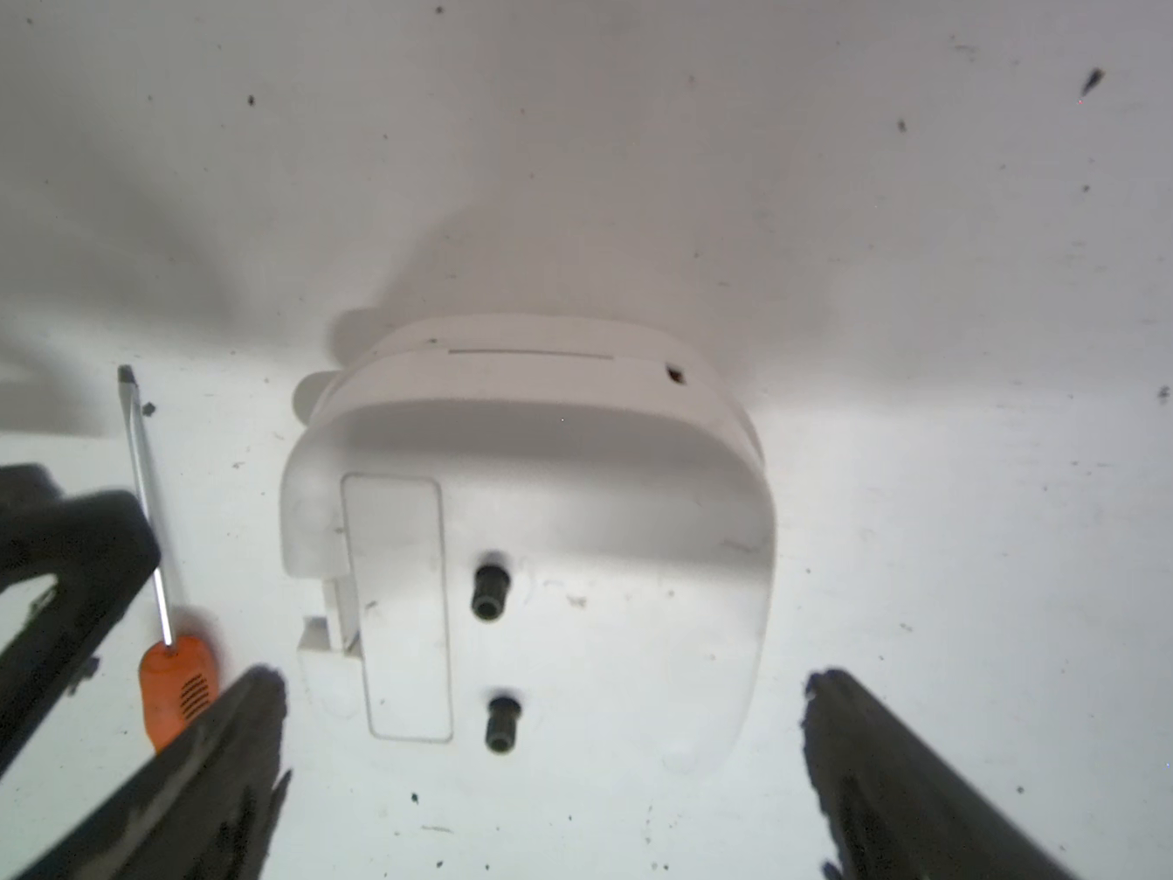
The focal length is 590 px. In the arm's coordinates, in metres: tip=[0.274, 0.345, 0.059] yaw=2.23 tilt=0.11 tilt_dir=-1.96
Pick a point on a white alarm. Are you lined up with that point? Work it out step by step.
White alarm: pixel (527, 500)
Spot straight below the gripper: (542, 627)
Gap right in the image: about -0.003 m
Gap up in the image: about 0.026 m
Image right, in the arm's axes = (cos(yaw), sin(yaw)) = (cos(2.23), sin(2.23)) = (-0.612, 0.790)
Image up, in the arm's axes = (-sin(yaw), cos(yaw)) = (-0.790, -0.612)
Move = gap right * image right + gap up * image up = -0.003 * (-0.612, 0.790) + 0.026 * (-0.790, -0.612) = (-0.019, -0.018) m
New position = tip + move = (0.274, 0.345) + (-0.019, -0.018) = (0.255, 0.327) m
Distance to move = sqrt((-0.019)^2 + (-0.018)^2) = 0.026 m
Lined up (within 0.02 m)? 0.026 >= 0.02, so no
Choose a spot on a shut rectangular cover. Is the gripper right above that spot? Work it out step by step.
Shut rectangular cover: pixel (398, 607)
Spot straight below the gripper: (542, 627)
Gap right in the image: about -0.027 m
Gap up in the image: about 0.003 m
Image right, in the arm's axes = (cos(yaw), sin(yaw)) = (cos(2.23), sin(2.23)) = (-0.612, 0.790)
Image up, in the arm's axes = (-sin(yaw), cos(yaw)) = (-0.790, -0.612)
Move = gap right * image right + gap up * image up = -0.027 * (-0.612, 0.790) + 0.003 * (-0.790, -0.612) = (0.014, -0.023) m
New position = tip + move = (0.274, 0.345) + (0.014, -0.023) = (0.288, 0.322) m
Distance to move = sqrt(0.014^2 + (-0.023)^2) = 0.027 m
Lined up (within 0.02 m)? 0.027 >= 0.02, so no
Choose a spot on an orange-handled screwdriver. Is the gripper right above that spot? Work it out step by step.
Orange-handled screwdriver: pixel (176, 690)
Spot straight below the gripper: (542, 627)
Gap right in the image: about -0.099 m
Gap up in the image: about -0.051 m
Image right, in the arm's axes = (cos(yaw), sin(yaw)) = (cos(2.23), sin(2.23)) = (-0.612, 0.790)
Image up, in the arm's axes = (-sin(yaw), cos(yaw)) = (-0.790, -0.612)
Move = gap right * image right + gap up * image up = -0.099 * (-0.612, 0.790) + (-0.051) * (-0.790, -0.612) = (0.101, -0.047) m
New position = tip + move = (0.274, 0.345) + (0.101, -0.047) = (0.375, 0.298) m
Distance to move = sqrt(0.101^2 + (-0.047)^2) = 0.111 m
Lined up (within 0.02 m)? 0.111 >= 0.02, so no
